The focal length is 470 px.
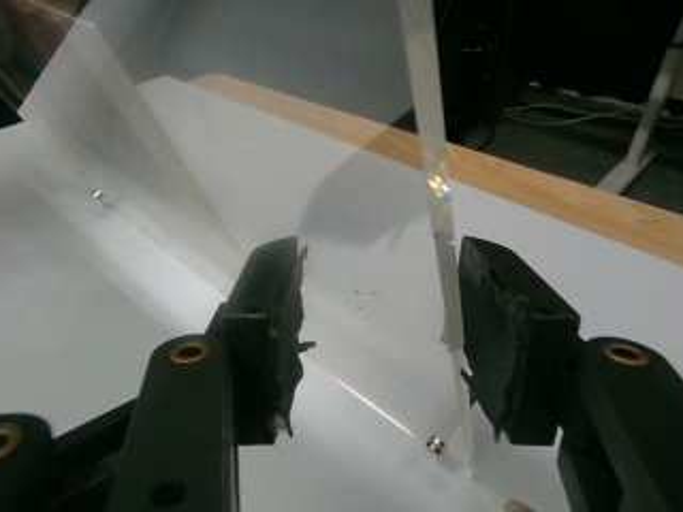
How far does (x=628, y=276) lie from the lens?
0.909 feet

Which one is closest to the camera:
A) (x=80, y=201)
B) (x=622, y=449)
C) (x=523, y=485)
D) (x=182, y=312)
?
(x=622, y=449)

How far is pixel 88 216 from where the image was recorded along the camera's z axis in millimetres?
355

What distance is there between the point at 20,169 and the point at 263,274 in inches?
17.58

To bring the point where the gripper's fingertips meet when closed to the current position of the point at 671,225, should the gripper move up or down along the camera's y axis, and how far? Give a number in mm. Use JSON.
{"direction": "up", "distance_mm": 29}

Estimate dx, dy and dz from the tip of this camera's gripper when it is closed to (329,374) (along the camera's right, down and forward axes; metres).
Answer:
(-0.012, 0.053, 0.120)

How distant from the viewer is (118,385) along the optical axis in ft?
0.76

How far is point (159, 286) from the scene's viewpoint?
0.29 meters

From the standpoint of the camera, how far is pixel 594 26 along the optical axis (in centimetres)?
173.2

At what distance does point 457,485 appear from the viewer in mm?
190

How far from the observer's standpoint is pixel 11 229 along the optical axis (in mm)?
346

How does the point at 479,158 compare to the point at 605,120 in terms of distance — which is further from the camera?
the point at 605,120

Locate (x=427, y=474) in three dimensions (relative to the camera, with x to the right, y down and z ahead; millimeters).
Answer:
(36, 91, 194)

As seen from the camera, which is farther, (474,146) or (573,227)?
(474,146)

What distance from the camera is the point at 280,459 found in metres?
0.20

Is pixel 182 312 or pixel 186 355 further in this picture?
pixel 182 312

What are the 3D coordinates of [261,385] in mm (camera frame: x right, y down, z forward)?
(-13, 21, 76)

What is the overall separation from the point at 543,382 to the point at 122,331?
9.57 inches

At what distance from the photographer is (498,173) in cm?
40.6

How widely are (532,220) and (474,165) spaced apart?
114mm

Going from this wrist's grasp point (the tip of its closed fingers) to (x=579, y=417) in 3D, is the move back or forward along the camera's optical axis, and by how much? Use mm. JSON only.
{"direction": "back", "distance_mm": 41}

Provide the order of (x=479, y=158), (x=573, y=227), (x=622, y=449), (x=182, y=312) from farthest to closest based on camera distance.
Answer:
(x=479, y=158) → (x=573, y=227) → (x=182, y=312) → (x=622, y=449)

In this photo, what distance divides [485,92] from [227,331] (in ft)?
6.14

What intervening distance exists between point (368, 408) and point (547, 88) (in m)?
2.12

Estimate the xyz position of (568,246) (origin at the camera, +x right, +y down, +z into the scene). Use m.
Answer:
(0.146, -0.006, 0.300)

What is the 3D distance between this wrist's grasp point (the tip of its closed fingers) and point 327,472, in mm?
120

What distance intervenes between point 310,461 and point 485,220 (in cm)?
20.4
